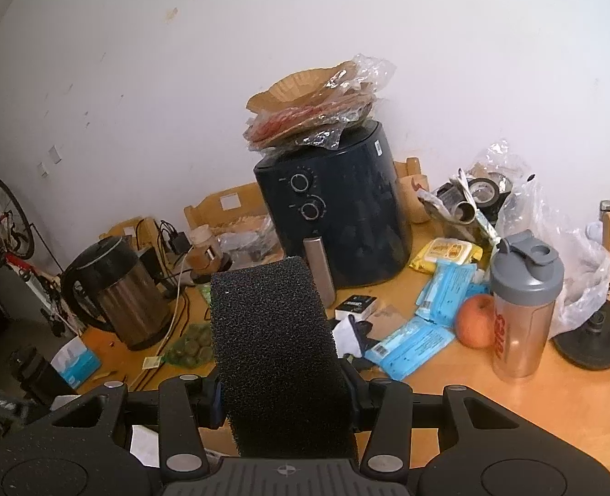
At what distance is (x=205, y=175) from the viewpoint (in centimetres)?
109.1

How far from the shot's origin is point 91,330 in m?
0.886

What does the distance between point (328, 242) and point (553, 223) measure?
0.382m

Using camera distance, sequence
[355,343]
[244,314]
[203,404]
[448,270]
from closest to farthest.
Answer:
[203,404] < [244,314] < [355,343] < [448,270]

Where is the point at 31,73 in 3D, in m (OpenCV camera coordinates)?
(-1.267, -0.882, 1.080)

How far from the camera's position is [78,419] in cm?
6.8

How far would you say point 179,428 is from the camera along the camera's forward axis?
0.230 ft

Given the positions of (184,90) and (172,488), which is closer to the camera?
(172,488)

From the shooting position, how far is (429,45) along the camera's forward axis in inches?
26.39

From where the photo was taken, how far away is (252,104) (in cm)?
52.5

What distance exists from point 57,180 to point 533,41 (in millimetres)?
1953

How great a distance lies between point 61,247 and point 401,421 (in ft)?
7.087

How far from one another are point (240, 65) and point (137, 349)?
0.791m

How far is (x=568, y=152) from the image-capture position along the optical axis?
2.136 ft

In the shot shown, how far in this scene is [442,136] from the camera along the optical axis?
0.773 metres

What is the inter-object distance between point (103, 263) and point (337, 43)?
0.744 metres

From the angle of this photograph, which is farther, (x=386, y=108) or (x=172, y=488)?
(x=386, y=108)

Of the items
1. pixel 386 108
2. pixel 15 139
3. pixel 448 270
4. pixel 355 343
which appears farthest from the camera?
pixel 15 139

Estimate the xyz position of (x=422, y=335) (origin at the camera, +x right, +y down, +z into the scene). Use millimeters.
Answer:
(174, 125, 474)

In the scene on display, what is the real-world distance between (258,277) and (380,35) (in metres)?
0.800

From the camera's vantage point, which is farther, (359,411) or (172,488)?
(359,411)

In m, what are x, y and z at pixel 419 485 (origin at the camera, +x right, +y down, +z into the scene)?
(0.023, 0.044, 0.051)

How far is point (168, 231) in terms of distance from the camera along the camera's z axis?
3.334ft
